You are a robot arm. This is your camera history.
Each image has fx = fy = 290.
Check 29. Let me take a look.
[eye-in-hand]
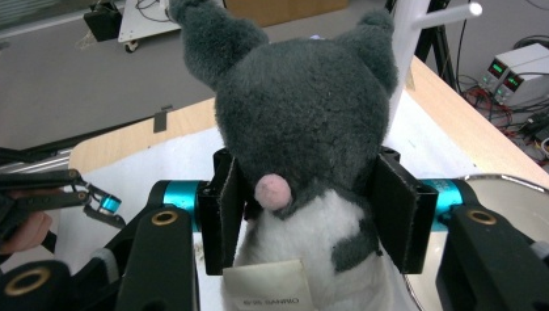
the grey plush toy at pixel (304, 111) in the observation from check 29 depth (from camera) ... 82 mm
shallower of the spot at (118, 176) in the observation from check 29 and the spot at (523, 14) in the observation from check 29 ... The spot at (118, 176) in the observation from check 29
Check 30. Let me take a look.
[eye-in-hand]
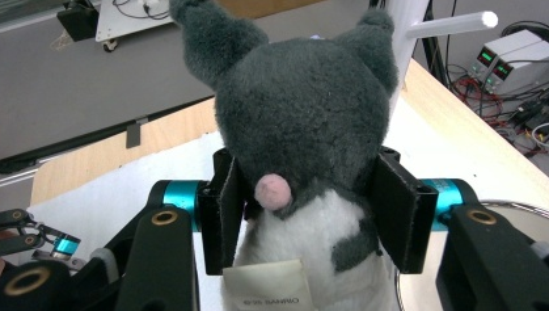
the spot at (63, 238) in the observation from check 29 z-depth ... 344 mm
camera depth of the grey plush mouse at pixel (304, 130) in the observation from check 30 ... 83 mm
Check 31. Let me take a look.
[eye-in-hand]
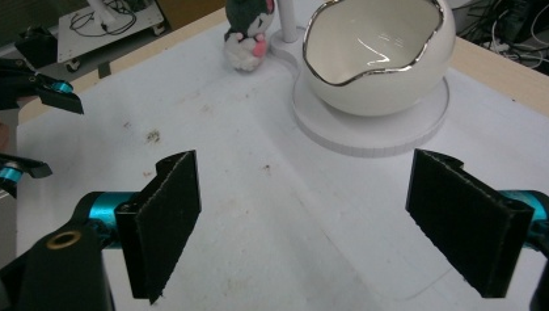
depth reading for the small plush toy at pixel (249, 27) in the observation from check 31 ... 336 mm
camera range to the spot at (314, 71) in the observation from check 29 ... 84 mm
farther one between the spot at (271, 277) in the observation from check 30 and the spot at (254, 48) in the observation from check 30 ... The spot at (254, 48) in the observation from check 30
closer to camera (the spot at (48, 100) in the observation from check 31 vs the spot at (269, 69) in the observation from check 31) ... The spot at (48, 100) in the observation from check 31
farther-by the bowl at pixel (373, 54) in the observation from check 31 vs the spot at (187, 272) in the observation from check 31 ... 71 mm
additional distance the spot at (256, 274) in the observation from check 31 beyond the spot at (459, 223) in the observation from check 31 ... 151 mm
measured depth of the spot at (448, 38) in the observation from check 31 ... 224 mm
